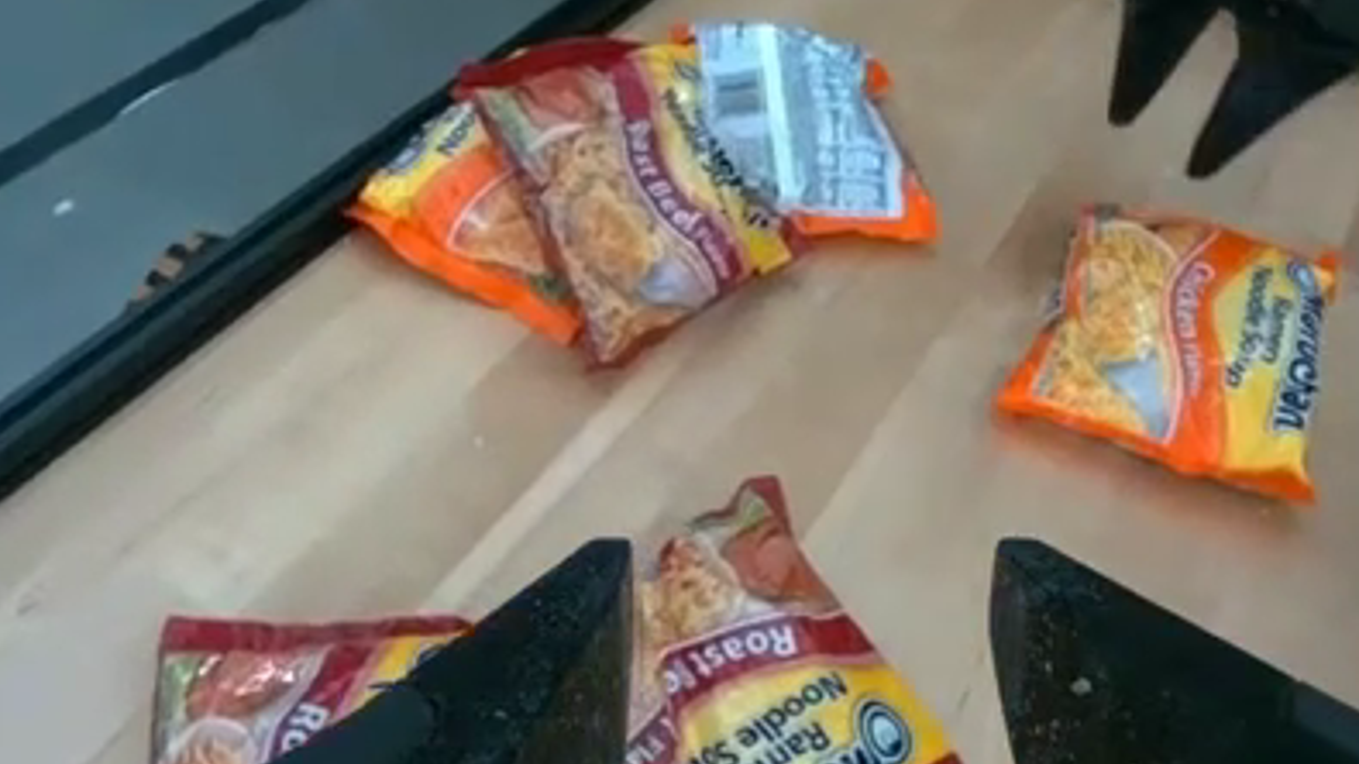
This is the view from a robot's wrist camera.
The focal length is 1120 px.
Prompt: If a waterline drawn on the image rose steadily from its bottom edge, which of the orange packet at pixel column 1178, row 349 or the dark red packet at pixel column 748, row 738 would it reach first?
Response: the dark red packet

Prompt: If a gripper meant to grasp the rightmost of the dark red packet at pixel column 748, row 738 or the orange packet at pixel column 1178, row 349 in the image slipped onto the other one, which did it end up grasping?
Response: the dark red packet

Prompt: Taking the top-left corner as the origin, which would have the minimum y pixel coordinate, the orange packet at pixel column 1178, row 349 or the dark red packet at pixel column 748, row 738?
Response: the orange packet

